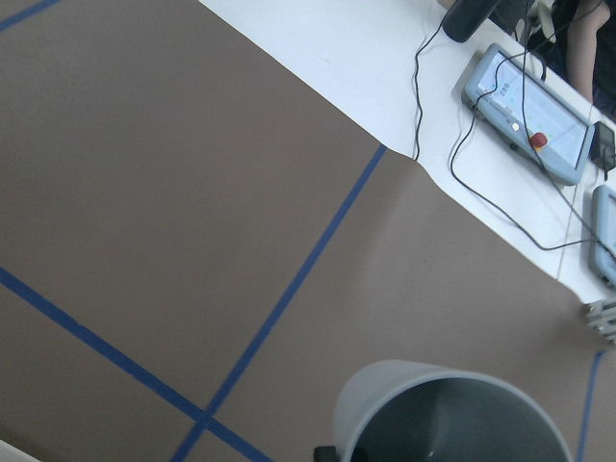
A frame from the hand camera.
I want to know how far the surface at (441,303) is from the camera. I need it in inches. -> around 20.8 in
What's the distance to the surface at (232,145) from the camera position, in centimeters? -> around 50.3 cm
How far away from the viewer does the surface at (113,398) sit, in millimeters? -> around 357 mm
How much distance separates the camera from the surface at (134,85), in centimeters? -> around 48.5 cm
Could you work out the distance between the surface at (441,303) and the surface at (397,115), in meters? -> around 0.402 m
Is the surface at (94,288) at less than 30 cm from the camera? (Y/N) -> N
